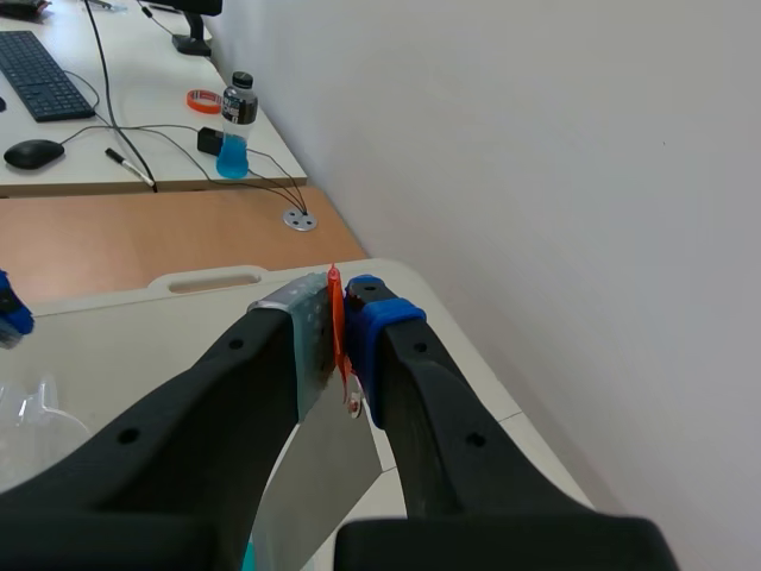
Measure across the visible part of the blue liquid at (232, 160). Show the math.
Physical size ≈ 8.9 cm
Endpoints: (232, 136), (232, 177)
Size in pixels = 177 − 136 = 41 px
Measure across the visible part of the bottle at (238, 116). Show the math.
Physical size ≈ 22.4 cm
Endpoints: (232, 178), (243, 73)
Size in pixels = √((243 − 232)² + (178 − 73)²) = 106 px
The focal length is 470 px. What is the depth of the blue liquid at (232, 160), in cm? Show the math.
Depth = focal length × physical size ÷ size in pixels = 470 × 8.9 ÷ 41 = 102.0 cm
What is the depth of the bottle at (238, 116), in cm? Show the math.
Depth = focal length × physical size ÷ size in pixels = 470 × 22.4 ÷ 106 = 99.3 cm
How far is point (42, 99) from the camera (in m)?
0.976
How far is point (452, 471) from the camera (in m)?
0.060
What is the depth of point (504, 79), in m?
0.650
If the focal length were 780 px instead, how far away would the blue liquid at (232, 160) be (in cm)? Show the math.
Depth = focal length × physical size ÷ size in pixels = 780 × 8.9 ÷ 41 = 169.3 cm
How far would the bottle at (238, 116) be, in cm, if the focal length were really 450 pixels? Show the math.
Depth = focal length × physical size ÷ size in pixels = 450 × 22.4 ÷ 106 = 95.1 cm
